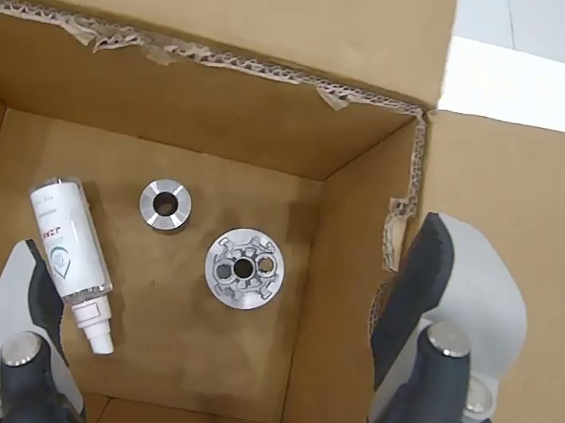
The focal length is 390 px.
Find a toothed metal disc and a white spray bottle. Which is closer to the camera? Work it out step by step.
Toothed metal disc: pixel (246, 268), depth: about 33.1 cm
White spray bottle: pixel (71, 251), depth: about 29.7 cm
Depths: 29.7 < 33.1
Answer: white spray bottle
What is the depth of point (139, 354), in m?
0.330
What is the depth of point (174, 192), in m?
0.338
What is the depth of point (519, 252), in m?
0.220
